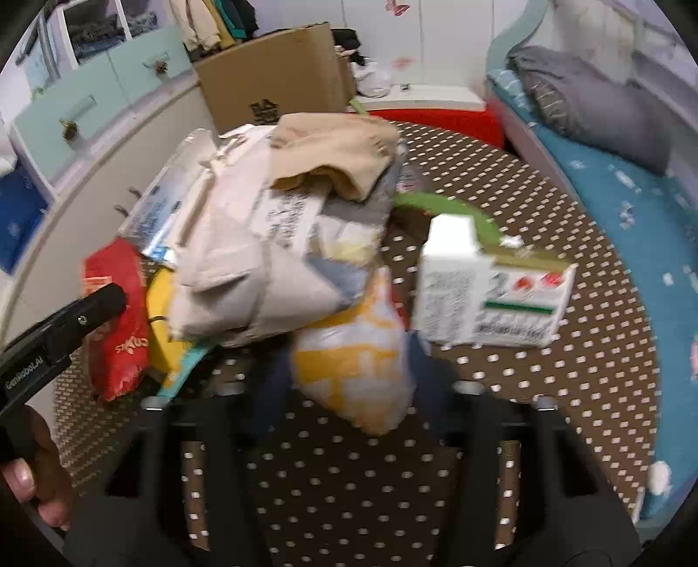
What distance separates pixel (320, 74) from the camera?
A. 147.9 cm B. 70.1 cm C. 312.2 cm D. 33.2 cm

B.

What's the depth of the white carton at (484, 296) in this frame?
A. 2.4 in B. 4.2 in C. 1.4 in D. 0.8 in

B.

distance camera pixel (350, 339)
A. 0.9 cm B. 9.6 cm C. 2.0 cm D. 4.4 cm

B.

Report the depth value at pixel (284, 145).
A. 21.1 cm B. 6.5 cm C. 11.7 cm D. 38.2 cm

C.

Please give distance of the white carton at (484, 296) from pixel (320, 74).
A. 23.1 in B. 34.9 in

B.

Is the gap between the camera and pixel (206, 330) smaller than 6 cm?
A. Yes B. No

B.

